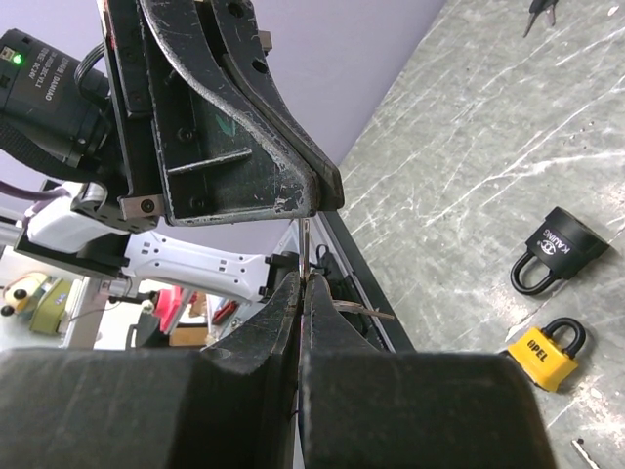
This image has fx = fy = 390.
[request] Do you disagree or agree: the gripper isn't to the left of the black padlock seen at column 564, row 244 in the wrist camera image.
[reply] disagree
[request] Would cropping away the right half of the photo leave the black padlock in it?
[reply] no
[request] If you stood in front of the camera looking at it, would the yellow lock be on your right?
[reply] no
